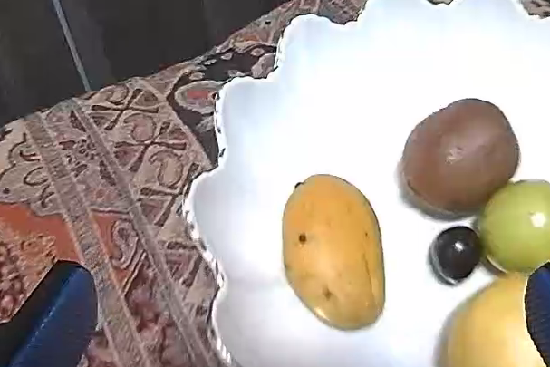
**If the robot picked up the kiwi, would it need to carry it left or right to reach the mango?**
left

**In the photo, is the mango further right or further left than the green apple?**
left

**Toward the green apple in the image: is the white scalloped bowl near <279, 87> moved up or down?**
down

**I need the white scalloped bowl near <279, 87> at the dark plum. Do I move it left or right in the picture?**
right

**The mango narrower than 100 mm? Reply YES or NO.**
YES

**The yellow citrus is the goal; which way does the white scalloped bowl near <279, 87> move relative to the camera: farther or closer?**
closer

